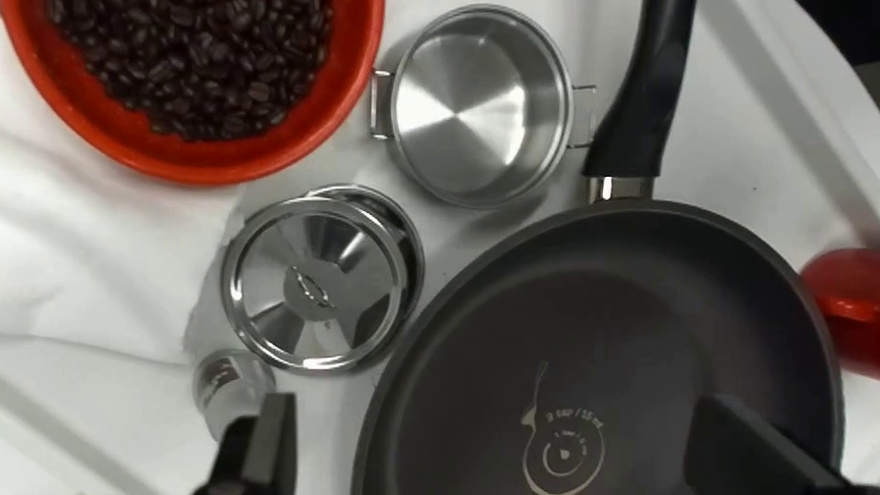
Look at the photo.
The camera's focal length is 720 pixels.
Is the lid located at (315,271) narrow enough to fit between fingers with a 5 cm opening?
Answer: no
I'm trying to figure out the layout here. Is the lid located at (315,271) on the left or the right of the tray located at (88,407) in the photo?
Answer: right
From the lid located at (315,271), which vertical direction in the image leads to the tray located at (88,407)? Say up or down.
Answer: down
